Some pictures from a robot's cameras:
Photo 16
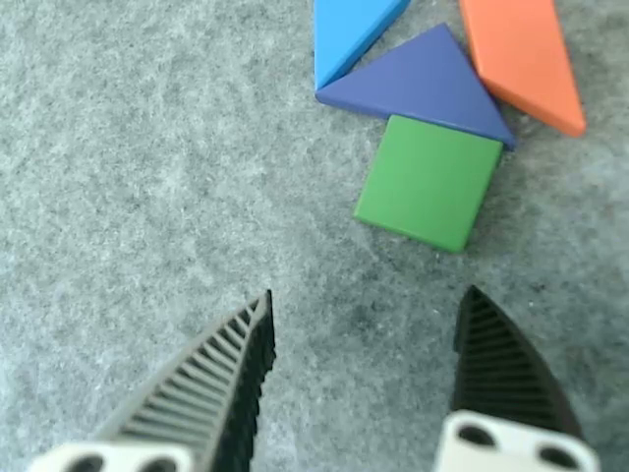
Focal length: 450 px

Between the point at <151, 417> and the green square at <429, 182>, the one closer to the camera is the point at <151, 417>.
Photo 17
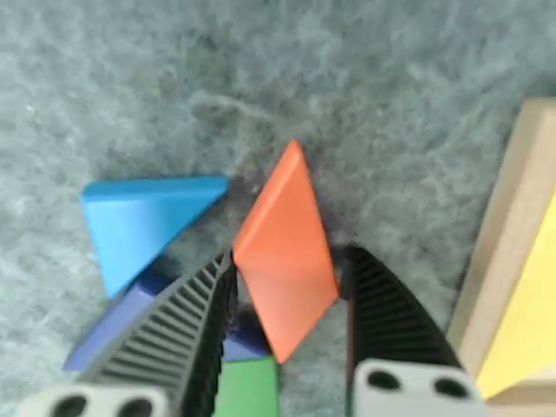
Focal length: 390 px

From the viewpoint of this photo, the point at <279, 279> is 10.8 cm away.
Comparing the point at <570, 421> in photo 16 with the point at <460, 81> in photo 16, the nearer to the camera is the point at <570, 421> in photo 16.
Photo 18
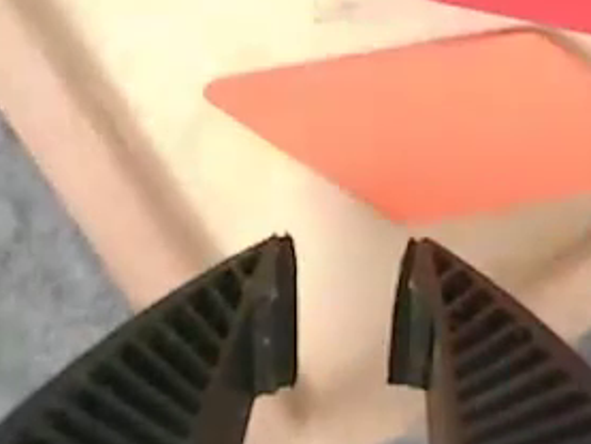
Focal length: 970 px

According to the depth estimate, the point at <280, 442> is 15.3 cm from the camera.
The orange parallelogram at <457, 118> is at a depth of 14.2 cm.
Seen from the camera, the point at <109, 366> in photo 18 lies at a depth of 10.1 cm.
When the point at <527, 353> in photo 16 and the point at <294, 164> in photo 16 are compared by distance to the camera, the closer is the point at <527, 353> in photo 16.
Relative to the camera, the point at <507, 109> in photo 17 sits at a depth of 9.7 cm.
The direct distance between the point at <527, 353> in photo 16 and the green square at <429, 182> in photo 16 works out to 5.0 cm.
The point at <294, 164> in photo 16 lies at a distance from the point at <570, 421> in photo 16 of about 10.3 cm.
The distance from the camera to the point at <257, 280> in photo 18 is 11.4 cm.
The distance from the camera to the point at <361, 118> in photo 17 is 9.8 cm.
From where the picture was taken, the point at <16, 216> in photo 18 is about 14.9 cm away.
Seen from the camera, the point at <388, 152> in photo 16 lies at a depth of 12.6 cm.
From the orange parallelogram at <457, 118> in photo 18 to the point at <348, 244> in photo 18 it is 2.6 cm.
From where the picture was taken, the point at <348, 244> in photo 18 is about 15.2 cm away.
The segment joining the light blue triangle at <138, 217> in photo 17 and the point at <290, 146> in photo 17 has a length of 4.1 cm.
